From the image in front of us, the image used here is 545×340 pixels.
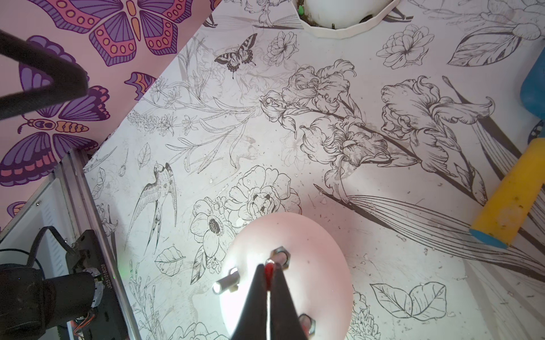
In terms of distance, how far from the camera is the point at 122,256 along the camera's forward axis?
1.084 ft

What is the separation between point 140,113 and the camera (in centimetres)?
40.1

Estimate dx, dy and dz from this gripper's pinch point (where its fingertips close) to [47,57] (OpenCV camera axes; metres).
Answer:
(-0.117, -0.105, 0.007)

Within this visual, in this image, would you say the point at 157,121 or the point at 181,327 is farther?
the point at 157,121

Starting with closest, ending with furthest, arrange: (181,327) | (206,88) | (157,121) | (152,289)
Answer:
(181,327) → (152,289) → (206,88) → (157,121)

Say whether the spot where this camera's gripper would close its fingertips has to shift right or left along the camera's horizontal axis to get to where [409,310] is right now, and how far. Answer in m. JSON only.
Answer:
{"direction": "right", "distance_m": 0.141}

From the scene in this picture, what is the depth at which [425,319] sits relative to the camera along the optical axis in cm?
18.6

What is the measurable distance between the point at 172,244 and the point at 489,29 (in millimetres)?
497

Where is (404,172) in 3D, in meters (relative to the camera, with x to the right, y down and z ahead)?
(0.158, 0.007, 0.221)

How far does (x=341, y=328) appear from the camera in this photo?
13.3 cm

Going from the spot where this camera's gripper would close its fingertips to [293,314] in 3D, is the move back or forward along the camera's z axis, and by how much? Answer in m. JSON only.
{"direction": "back", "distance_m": 0.030}

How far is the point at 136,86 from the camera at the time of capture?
459mm

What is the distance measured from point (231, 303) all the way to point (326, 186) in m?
0.162

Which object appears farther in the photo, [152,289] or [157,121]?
[157,121]

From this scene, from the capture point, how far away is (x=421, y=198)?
21.0cm

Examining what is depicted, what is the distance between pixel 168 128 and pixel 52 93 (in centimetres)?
27.0

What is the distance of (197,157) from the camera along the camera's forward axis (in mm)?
324

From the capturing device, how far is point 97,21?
0.349 metres

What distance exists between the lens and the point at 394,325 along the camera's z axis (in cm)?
19.3

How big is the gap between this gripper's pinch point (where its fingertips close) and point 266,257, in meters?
0.047

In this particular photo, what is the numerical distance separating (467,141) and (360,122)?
0.357ft

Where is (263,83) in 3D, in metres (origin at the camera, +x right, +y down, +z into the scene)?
(-0.006, -0.128, 0.316)

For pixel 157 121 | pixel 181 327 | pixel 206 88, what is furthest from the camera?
pixel 157 121

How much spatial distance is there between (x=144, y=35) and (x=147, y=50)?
29mm

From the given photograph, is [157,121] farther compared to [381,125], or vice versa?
[157,121]

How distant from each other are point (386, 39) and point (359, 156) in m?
0.162

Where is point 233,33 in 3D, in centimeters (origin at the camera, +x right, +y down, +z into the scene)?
(-6.4, -23.7, 36.6)
